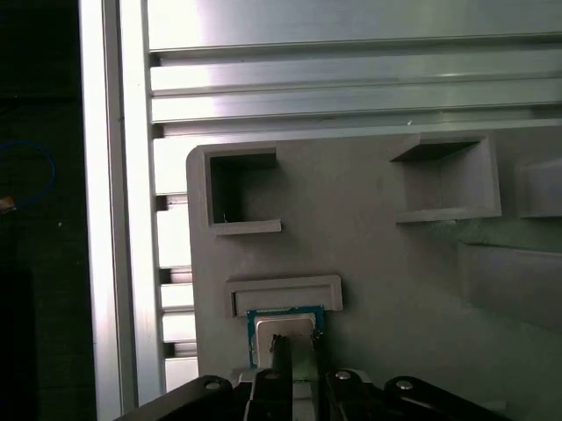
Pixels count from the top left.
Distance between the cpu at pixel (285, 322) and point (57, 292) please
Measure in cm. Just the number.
110.1
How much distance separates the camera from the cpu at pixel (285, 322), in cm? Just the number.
16.8
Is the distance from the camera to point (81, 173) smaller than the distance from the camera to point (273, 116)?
No
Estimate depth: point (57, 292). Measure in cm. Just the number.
102.3
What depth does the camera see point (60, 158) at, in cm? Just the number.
103.9
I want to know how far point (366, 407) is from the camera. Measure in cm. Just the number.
9.1
